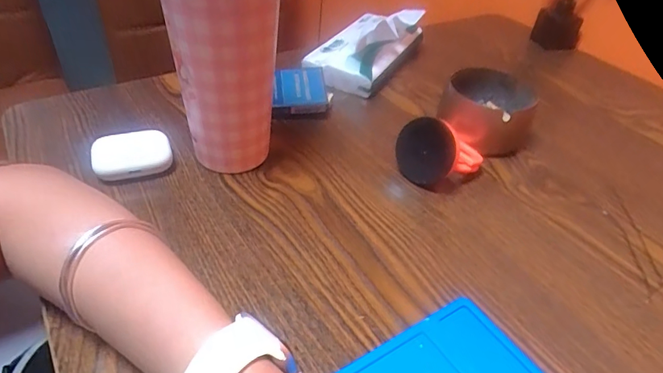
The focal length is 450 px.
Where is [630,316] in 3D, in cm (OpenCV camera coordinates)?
(19.9, 8.7, 29.9)

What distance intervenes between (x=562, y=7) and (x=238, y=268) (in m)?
0.59

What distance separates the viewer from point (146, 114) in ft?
1.41

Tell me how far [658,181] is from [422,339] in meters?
0.30

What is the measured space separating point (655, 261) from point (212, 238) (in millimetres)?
331

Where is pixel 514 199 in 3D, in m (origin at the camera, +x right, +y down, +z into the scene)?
(0.154, 0.011, 0.378)

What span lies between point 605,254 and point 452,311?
0.473 feet

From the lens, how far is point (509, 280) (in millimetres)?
314

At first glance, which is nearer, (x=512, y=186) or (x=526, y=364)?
(x=526, y=364)

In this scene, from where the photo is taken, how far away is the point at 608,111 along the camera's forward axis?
0.51m

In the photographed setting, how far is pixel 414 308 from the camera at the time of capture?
11.42 inches

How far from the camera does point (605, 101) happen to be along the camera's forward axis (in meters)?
0.53

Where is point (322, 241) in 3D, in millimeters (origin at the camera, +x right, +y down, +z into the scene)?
(-7, 40, 326)

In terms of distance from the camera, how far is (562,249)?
1.116 ft

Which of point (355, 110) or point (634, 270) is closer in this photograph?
point (634, 270)

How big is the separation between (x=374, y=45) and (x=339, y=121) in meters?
0.11

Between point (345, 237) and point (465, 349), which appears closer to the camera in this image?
point (465, 349)

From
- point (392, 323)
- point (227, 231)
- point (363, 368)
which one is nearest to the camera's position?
point (363, 368)

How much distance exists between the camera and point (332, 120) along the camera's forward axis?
449 millimetres

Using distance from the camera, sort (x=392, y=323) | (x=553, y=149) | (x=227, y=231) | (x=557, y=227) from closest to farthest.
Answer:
1. (x=392, y=323)
2. (x=227, y=231)
3. (x=557, y=227)
4. (x=553, y=149)

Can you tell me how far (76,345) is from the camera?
9.84 inches

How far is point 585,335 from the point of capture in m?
0.28

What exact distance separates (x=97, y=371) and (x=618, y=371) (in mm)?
299
